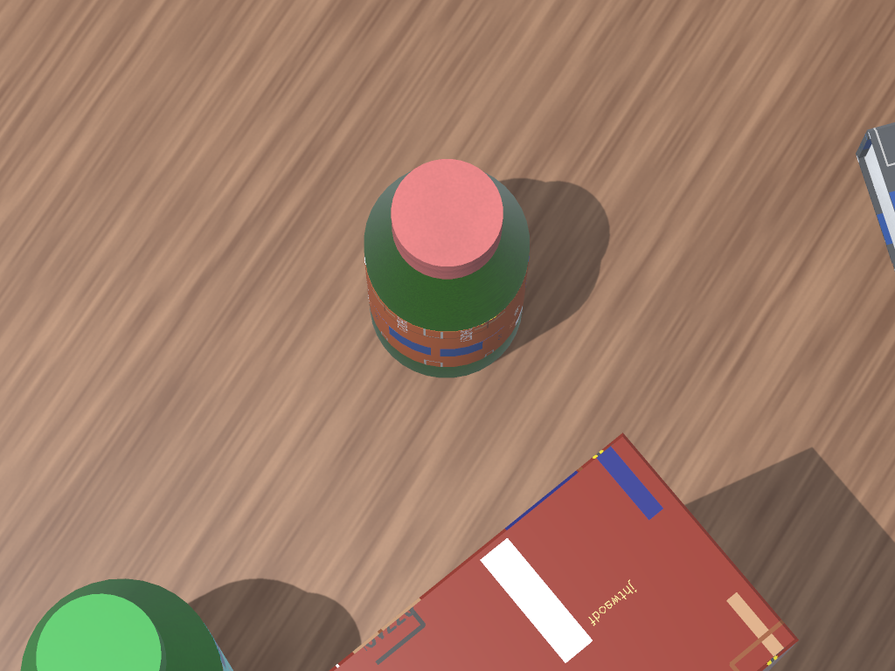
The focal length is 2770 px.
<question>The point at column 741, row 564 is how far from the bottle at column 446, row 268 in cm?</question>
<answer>approx. 14.5cm</answer>
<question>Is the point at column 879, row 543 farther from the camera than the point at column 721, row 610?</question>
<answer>yes</answer>
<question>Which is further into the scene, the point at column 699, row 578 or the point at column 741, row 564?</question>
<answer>the point at column 741, row 564</answer>
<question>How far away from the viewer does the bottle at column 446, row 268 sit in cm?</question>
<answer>approx. 73.9cm</answer>
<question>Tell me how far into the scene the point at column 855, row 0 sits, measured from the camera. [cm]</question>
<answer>approx. 86.0cm</answer>
